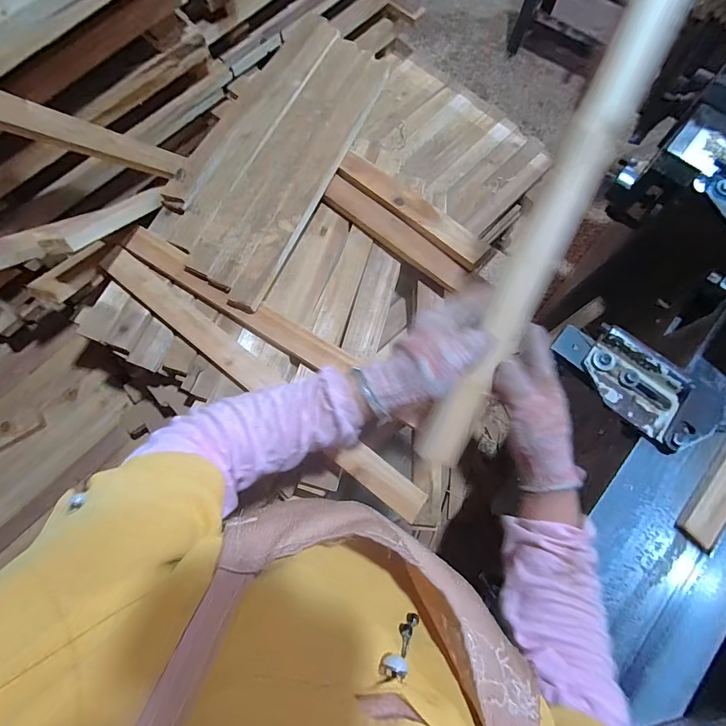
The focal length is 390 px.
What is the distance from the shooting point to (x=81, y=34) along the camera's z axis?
0.510 m

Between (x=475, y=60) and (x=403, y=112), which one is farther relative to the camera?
(x=475, y=60)

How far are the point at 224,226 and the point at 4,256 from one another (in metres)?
0.300

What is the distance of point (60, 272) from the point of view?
55.2cm

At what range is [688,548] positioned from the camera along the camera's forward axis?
54.2 cm

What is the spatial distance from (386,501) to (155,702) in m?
0.350

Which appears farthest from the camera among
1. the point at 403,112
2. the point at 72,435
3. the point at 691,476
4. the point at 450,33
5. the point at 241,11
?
the point at 450,33

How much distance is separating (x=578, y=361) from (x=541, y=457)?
0.905ft

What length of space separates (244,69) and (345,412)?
0.737m

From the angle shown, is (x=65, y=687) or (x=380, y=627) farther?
(x=380, y=627)

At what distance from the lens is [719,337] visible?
601 mm

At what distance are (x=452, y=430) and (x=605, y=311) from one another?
32.01 inches

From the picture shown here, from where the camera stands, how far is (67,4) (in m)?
0.470

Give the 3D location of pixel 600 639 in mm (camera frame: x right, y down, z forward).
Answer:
(223, 260, 368)

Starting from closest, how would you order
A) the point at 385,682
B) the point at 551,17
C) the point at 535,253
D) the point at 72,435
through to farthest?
1. the point at 385,682
2. the point at 535,253
3. the point at 72,435
4. the point at 551,17

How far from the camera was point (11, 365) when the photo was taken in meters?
0.803

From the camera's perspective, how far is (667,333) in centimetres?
76.2

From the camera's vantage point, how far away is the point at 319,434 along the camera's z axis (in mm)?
387

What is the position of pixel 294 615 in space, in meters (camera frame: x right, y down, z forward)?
(-0.038, 0.141, 0.218)

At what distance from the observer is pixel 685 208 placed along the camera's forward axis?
76.3 centimetres

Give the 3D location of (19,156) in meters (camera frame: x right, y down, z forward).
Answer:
(-0.509, -0.306, 0.581)

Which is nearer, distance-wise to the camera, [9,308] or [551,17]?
[9,308]

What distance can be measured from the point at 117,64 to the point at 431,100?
664 mm
